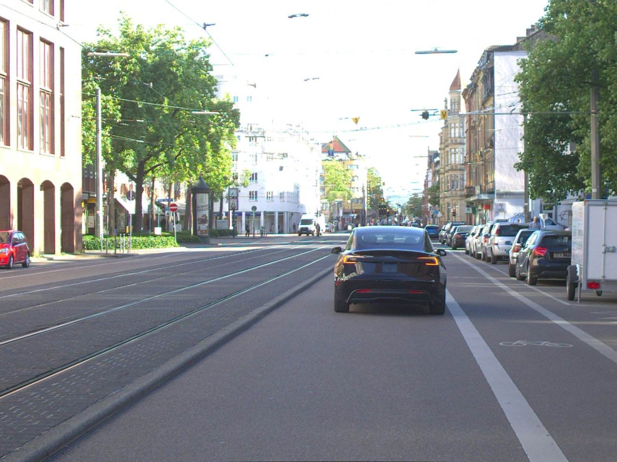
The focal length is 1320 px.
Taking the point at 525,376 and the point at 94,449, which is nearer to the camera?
the point at 94,449

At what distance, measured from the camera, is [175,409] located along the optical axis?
1073 cm

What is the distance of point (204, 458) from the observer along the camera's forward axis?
849 centimetres

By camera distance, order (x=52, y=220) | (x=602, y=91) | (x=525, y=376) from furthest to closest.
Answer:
(x=52, y=220) → (x=602, y=91) → (x=525, y=376)

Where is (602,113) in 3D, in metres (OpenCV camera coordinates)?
(11.58, -4.61, 51.95)

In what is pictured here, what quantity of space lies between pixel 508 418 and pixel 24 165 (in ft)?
163

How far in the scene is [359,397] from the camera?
11.7m

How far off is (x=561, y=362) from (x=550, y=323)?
6263 millimetres

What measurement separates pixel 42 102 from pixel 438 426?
175ft

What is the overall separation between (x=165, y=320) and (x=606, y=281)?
9.84 metres

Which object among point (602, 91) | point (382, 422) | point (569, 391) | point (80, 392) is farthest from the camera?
point (602, 91)

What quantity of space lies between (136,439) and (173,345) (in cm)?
658

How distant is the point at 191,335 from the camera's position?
17045mm

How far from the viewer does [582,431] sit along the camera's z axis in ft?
33.0

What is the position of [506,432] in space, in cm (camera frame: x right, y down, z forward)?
(148, 150, 984)

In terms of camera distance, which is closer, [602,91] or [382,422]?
[382,422]

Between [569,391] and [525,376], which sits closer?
[569,391]

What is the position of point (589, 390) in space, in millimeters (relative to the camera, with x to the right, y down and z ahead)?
(2655, 1502, 12479)

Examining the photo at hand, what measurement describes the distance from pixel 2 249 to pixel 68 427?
41.2 m

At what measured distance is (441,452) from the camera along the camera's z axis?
29.4 ft

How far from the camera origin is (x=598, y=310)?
24.7 metres

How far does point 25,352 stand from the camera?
15124mm

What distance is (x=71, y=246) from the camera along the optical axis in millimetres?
65395
